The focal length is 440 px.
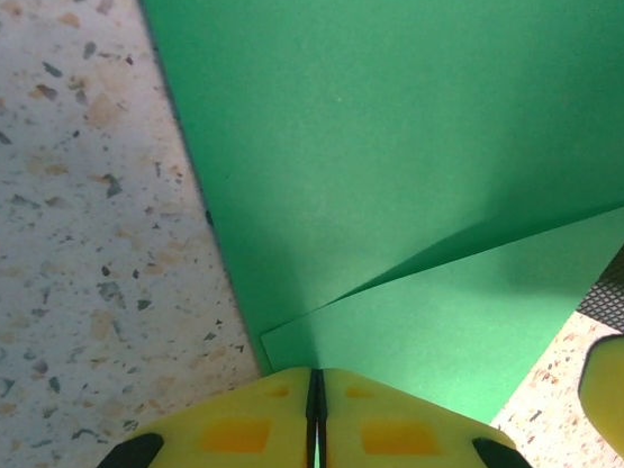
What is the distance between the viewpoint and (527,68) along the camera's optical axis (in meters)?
0.094

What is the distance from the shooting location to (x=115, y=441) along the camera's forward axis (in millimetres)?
81

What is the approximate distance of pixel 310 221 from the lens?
3.28 inches

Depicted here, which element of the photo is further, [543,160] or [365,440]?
[543,160]

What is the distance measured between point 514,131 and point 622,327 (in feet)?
0.183

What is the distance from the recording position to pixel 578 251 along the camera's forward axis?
104 millimetres

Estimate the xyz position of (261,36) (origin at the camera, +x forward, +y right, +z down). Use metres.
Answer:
(0.071, -0.008, -0.032)

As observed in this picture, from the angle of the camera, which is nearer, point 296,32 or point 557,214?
point 296,32

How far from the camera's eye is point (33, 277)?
68mm

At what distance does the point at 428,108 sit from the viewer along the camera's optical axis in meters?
0.087

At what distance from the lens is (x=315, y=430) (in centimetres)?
7.5

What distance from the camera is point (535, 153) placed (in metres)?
0.101

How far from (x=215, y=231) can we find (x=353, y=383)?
38 millimetres

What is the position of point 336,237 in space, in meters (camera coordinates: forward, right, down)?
(0.086, 0.005, 0.001)

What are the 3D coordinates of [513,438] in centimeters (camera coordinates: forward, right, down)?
(14.1, 6.5, 6.6)

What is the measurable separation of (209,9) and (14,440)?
7.7cm

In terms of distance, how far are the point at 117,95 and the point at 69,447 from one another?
0.062 meters

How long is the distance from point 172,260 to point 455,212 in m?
0.060

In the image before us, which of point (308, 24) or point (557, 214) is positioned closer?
point (308, 24)

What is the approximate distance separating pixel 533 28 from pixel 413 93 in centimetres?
3.3

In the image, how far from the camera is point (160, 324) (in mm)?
79
